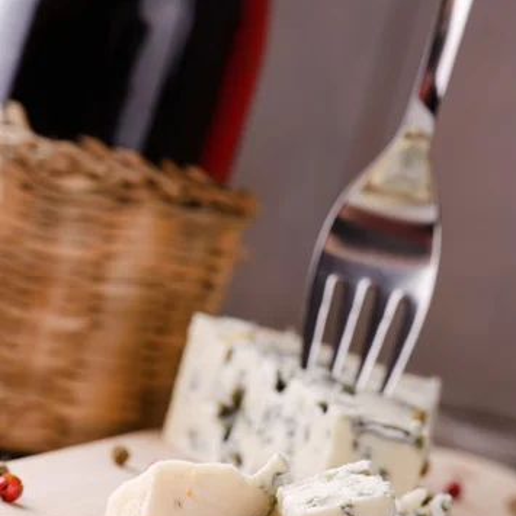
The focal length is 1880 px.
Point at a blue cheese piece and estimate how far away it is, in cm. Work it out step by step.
Pixel: (289, 407)
Edge pixels: (176, 381), (429, 442)
Size in pixels = √((429 - 176)² + (442 - 381)²) = 260 px
True size ≈ 5.8 cm
Distance from the camera = focal length · true size / size in pixels = 1880 · 5.8 / 260 = 41.9 cm
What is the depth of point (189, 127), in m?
0.424
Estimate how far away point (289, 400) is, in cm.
41.2
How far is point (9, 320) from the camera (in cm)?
41.2
